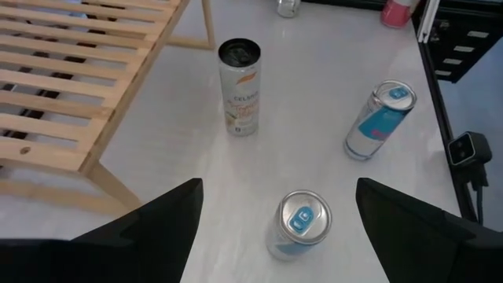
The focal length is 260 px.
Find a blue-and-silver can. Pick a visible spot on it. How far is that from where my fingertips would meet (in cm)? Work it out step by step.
Where the fingertips would meet: pixel (277, 188), depth ~ 11.0 cm
Blue-and-silver can: pixel (299, 227), depth ~ 23.1 cm
Forward = object depth - fingertip depth = 23.1 - 11.0 = 12.1 cm
Right of the fingertips ~ 3.2 cm
Down from the fingertips ~ 5.7 cm
Total distance = sqrt(forward**2 + right**2 + down**2) = sqrt(12.1**2 + 3.2**2 + 5.7**2) = 13.8 cm
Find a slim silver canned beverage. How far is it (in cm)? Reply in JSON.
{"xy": [390, 104], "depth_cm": 31.1}
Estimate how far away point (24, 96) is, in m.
0.256
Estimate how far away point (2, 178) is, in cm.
38.8
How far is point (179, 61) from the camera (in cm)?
53.2
